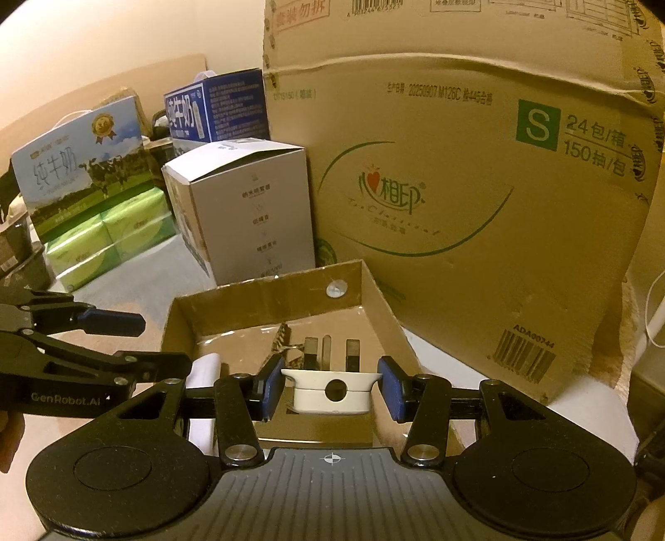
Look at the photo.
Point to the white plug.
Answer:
column 331, row 389
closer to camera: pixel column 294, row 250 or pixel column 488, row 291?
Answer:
Pixel column 488, row 291 sits closer.
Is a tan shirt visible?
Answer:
No
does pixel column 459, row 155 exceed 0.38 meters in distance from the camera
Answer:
No
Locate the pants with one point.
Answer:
I can't see the pants here.
